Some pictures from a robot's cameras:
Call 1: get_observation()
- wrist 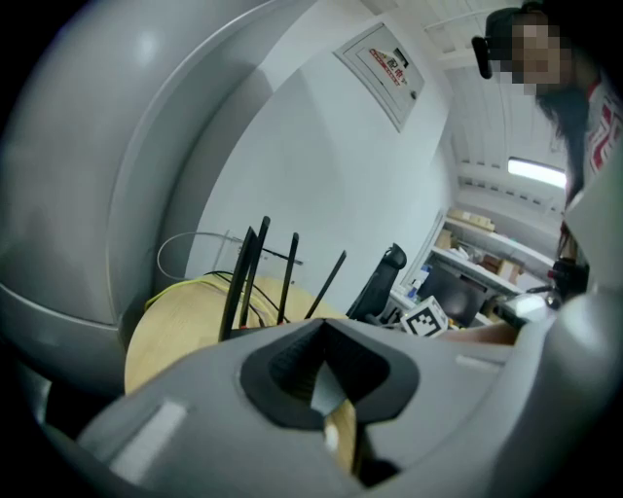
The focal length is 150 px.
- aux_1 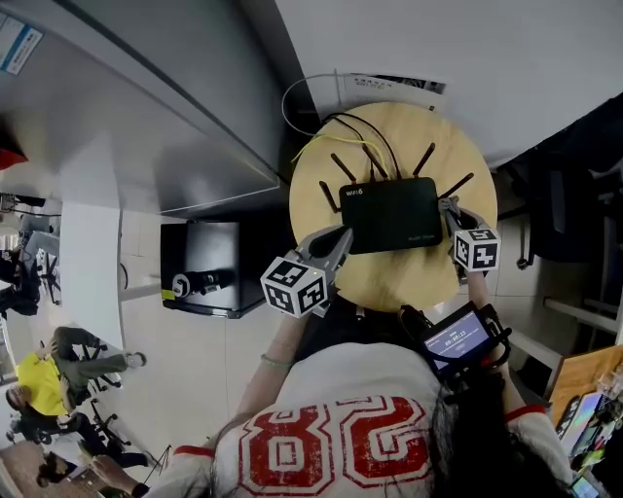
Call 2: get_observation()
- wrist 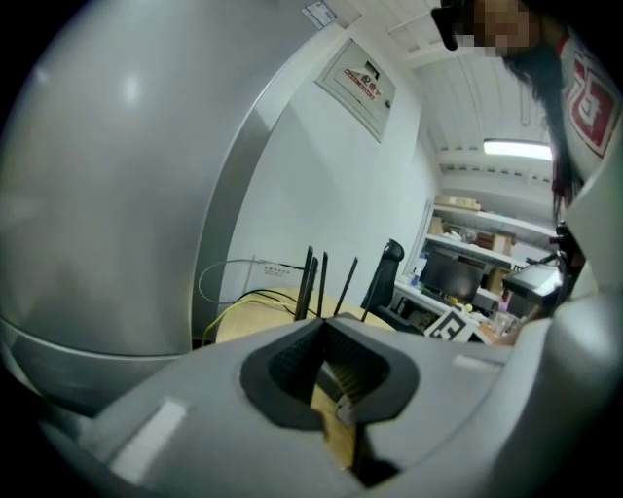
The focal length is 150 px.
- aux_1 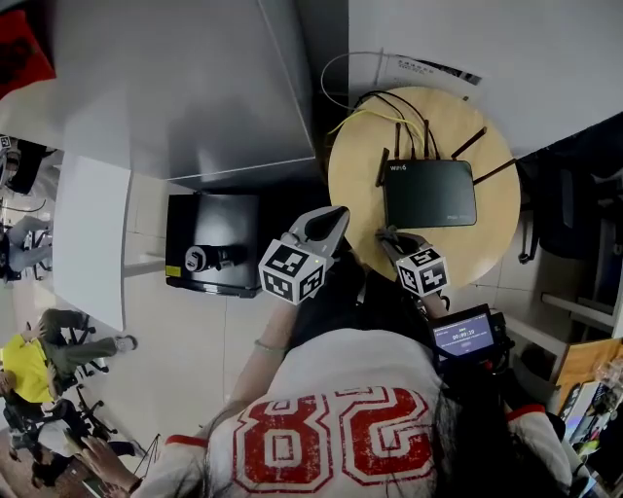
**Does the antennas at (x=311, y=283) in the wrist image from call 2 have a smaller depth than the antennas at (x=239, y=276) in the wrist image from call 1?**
no

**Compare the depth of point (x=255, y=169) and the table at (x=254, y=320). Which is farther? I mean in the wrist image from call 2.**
point (x=255, y=169)

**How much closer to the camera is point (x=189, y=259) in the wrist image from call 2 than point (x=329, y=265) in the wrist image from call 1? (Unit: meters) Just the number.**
0.506

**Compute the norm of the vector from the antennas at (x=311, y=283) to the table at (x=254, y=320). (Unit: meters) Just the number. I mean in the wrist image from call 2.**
0.212

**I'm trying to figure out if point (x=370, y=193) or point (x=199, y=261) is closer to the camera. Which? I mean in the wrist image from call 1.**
point (x=199, y=261)

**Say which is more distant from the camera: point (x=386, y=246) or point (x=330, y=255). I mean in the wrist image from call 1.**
point (x=386, y=246)

